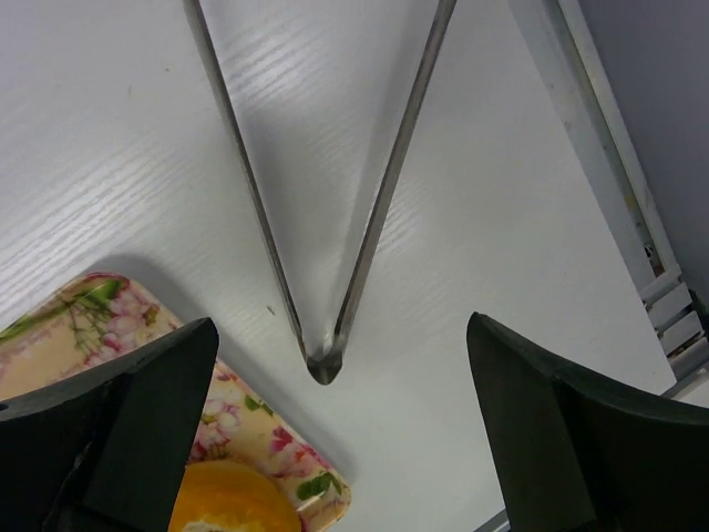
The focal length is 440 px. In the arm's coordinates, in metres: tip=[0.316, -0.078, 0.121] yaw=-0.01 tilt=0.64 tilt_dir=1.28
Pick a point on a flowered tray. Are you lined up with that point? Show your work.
Flowered tray: pixel (102, 316)
Where the gripper would land if lowered vertically: (312, 259)
Offset right in the picture ≈ -0.110 m
Offset up in the picture ≈ -0.022 m
Picture right, in the arm's axes = (cos(yaw), sin(yaw)) = (cos(-0.01), sin(-0.01)) = (1.000, -0.010)
Picture up, in the arm's axes = (-sin(yaw), cos(yaw)) = (0.010, 1.000)
Move = offset right × picture right + offset up × picture up = -0.110 × (1.000, -0.010) + (-0.022) × (0.010, 1.000) = (-0.110, -0.021) m
New position = tip + move = (0.316, -0.078) + (-0.110, -0.021) = (0.206, -0.099) m
Length of the move = √((-0.110)² + (-0.021)²) = 0.112 m
Lined up (within 0.02 m)? 0.112 ≥ 0.02, so no
